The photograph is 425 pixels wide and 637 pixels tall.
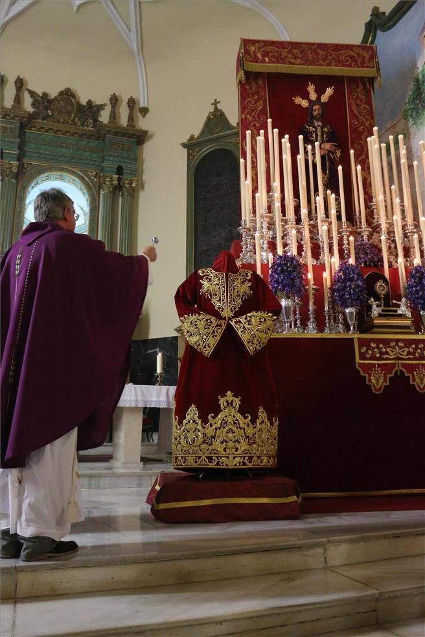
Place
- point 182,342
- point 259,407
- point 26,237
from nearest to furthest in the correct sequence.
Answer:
point 26,237 → point 259,407 → point 182,342

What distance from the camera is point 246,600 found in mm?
2018

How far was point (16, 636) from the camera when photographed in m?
1.66

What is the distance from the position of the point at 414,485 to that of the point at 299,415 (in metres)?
0.92

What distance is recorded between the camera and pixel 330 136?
5.83 m

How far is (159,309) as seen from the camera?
10125 millimetres

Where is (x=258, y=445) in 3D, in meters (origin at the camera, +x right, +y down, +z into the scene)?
(0.27, 0.75, 3.22)

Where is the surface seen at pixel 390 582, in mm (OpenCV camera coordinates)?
(739, 1098, 2275)

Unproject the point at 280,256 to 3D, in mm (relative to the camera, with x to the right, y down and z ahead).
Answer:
(502, -459, 4016)

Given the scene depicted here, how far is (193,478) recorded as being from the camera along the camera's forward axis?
10.8 ft

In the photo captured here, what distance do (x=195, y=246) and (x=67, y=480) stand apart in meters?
8.15

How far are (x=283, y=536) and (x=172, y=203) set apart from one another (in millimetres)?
8810

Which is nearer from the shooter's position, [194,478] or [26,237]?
[26,237]

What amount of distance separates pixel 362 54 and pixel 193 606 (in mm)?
5968

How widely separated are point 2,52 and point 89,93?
5.94ft

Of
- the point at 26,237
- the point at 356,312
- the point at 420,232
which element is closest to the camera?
the point at 26,237

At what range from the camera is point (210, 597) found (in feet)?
6.74

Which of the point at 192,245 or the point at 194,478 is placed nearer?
the point at 194,478

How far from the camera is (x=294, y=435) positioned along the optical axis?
3598 millimetres

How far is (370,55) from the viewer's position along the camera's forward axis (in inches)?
240

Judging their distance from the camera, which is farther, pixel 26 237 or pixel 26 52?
pixel 26 52

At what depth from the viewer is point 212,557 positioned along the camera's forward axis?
2273 millimetres

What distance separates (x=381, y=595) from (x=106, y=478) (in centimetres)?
329
